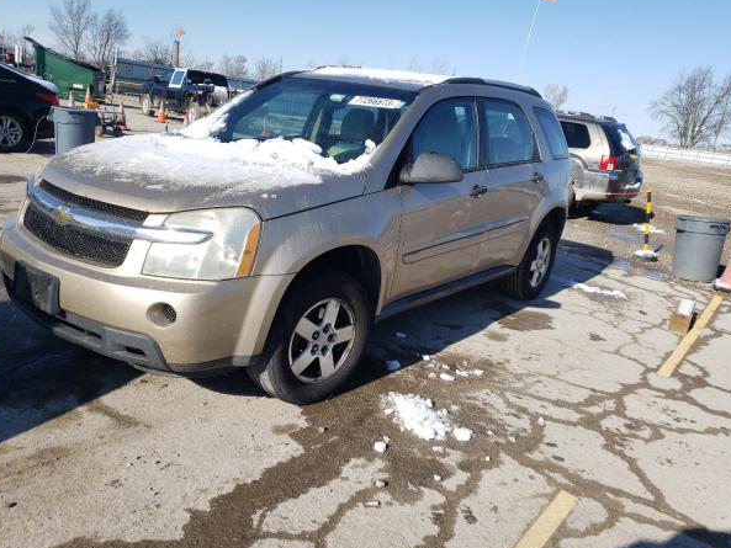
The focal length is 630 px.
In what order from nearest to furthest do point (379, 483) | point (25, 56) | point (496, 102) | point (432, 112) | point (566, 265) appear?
point (379, 483)
point (432, 112)
point (496, 102)
point (566, 265)
point (25, 56)

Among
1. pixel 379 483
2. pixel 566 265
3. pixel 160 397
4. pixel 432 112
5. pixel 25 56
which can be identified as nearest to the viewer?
pixel 379 483

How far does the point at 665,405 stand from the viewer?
426cm

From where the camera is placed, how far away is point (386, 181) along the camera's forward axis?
3728 mm

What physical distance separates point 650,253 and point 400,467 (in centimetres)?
739

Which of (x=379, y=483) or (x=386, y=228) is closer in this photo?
(x=379, y=483)

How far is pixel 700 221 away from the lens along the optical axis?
7.84 metres

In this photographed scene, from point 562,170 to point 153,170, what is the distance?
4.08 metres

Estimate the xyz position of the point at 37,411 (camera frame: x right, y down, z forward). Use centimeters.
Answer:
(-167, 70, 321)

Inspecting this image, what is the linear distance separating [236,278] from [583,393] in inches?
103

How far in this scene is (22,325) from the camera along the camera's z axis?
13.6ft

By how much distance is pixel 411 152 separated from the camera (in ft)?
13.0

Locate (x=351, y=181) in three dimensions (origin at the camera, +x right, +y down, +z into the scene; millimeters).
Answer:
(-75, -512, 3513)

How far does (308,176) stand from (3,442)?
1.96 meters

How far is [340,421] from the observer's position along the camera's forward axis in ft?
11.4

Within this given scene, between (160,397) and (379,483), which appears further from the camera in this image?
(160,397)

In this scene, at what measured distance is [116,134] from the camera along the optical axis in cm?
1502

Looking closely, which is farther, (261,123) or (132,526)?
(261,123)

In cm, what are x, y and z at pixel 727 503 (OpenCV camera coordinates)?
(182, 115, 319)

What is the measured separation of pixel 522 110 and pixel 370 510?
12.7 ft

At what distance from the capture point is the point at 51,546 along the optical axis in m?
2.36

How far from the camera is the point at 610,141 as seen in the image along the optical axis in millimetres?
11424

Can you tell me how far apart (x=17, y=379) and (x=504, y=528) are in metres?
2.68
